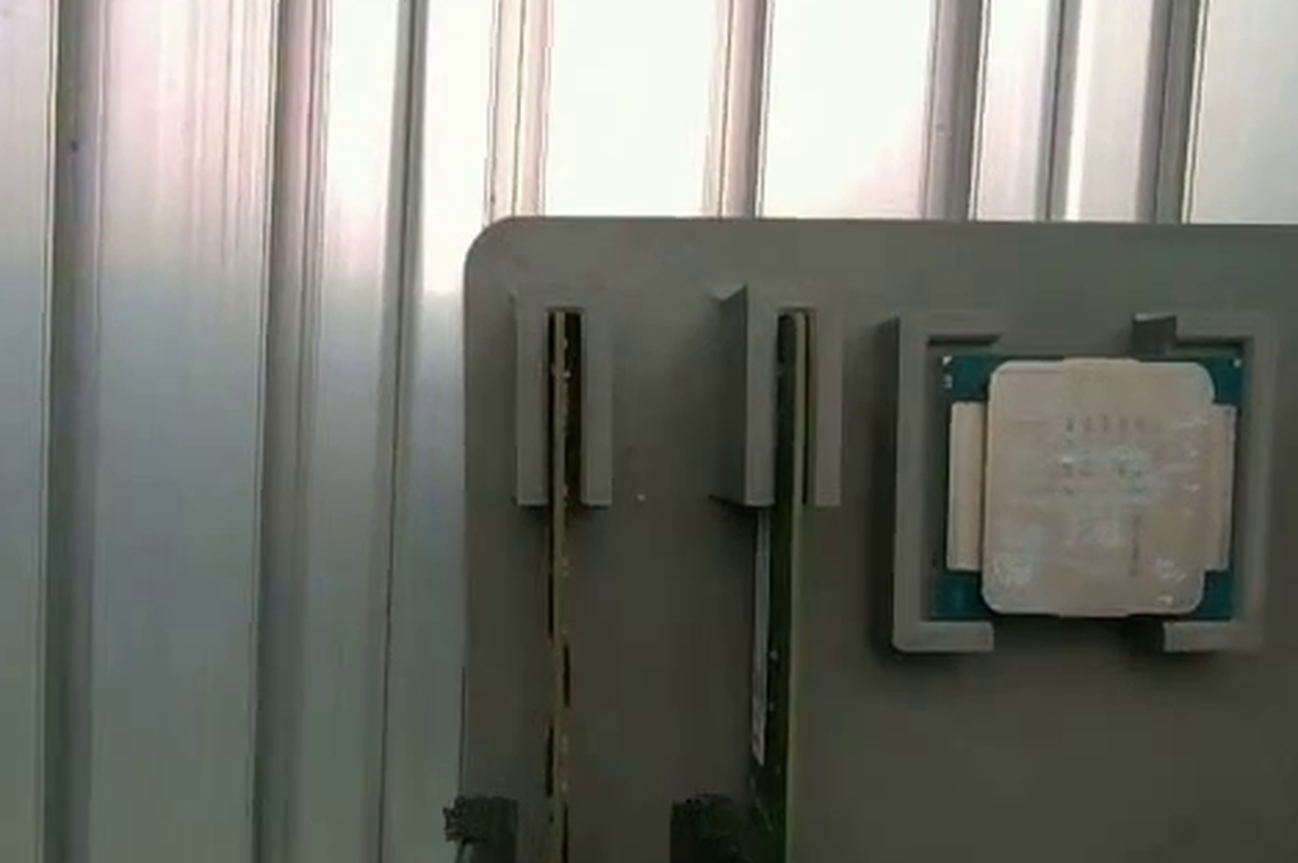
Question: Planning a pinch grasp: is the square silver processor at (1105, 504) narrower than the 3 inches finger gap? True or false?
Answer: True

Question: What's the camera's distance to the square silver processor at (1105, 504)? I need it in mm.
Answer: 182 millimetres

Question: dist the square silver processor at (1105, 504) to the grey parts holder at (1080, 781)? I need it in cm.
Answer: 5.3 centimetres

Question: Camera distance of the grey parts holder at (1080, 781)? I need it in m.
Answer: 0.198 metres

